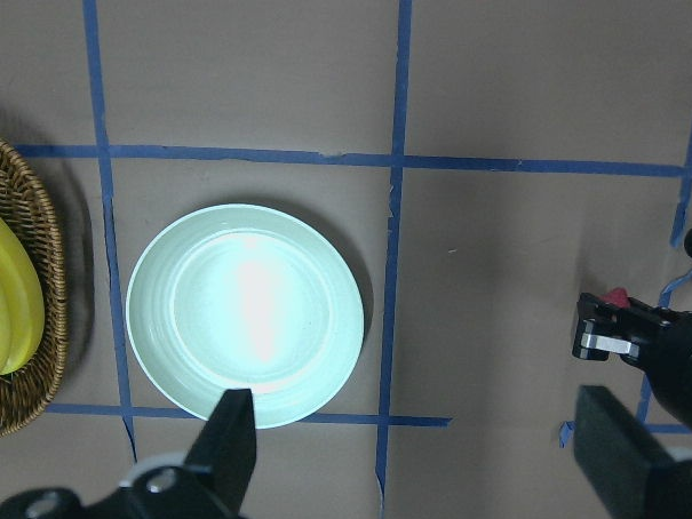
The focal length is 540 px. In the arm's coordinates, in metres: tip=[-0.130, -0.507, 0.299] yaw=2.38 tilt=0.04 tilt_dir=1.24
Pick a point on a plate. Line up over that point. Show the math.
Plate: at (243, 300)
Spot straight below the gripper: (390, 233)
Gap right in the image ≈ -0.127 m
Gap up in the image ≈ -0.055 m
Image right, in the arm's axes = (cos(yaw), sin(yaw)) = (cos(2.38), sin(2.38)) = (-0.724, 0.690)
Image up, in the arm's axes = (-sin(yaw), cos(yaw)) = (-0.690, -0.724)
Move = gap right × image right + gap up × image up = -0.127 × (-0.724, 0.690) + (-0.055) × (-0.690, -0.724) = (0.130, -0.048) m
Target = tip + move = (-0.130, -0.507) + (0.130, -0.048) = (0.000, -0.555) m
Length of the move = √(0.130² + (-0.048)²) = 0.139 m
Already lined up (within 0.02 m)? 0.139 ≥ 0.02, so no
